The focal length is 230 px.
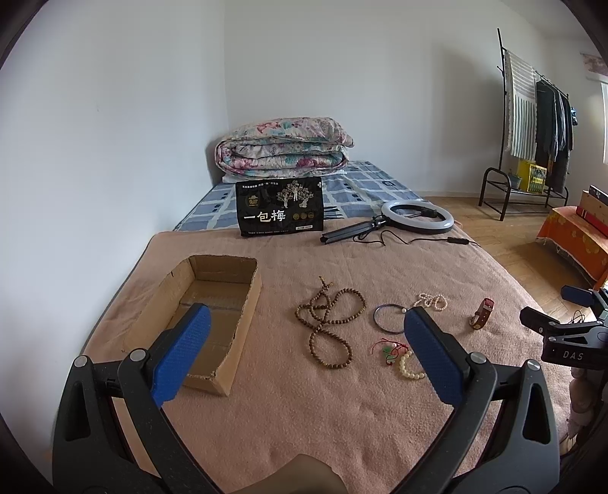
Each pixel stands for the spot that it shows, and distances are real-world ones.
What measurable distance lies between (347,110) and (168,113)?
1.254 m

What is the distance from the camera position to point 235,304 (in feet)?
1.332

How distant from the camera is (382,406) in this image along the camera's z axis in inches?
9.20

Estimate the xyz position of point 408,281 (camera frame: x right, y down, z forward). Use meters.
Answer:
(0.215, 0.087, 0.448)

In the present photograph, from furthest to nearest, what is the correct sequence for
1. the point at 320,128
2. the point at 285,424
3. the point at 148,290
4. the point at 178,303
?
the point at 320,128, the point at 148,290, the point at 178,303, the point at 285,424

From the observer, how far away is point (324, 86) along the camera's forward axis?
140.9cm

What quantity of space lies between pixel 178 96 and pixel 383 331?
1056mm

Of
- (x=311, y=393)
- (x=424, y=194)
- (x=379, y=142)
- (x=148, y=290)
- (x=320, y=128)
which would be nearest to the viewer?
(x=311, y=393)

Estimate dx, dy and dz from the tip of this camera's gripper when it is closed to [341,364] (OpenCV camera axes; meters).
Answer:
(0.052, 0.142, 0.163)

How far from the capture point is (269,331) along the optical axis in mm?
359

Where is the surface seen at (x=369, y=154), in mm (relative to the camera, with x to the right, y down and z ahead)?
(501, -657, 1673)

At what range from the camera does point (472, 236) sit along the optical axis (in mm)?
1243

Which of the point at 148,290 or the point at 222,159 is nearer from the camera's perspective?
the point at 148,290

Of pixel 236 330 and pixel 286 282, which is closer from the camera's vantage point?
pixel 236 330

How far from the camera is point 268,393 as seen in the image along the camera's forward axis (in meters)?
0.263

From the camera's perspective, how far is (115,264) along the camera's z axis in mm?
444

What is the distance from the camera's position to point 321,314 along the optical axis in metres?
0.390

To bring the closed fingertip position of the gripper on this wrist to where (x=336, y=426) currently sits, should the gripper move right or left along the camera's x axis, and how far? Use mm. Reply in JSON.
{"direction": "right", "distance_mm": 38}

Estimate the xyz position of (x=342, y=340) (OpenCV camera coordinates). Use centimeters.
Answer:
(5.8, 15.4, 33.1)

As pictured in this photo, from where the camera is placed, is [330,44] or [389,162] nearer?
[330,44]

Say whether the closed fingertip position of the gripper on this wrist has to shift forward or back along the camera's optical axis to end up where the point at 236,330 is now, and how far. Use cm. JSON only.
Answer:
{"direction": "forward", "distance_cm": 15.4}

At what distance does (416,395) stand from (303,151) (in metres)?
1.174

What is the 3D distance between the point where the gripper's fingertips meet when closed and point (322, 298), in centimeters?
30.6

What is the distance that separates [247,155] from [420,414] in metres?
1.240

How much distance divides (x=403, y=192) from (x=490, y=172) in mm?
1431

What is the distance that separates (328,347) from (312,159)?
106.9cm

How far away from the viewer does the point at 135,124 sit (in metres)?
0.494
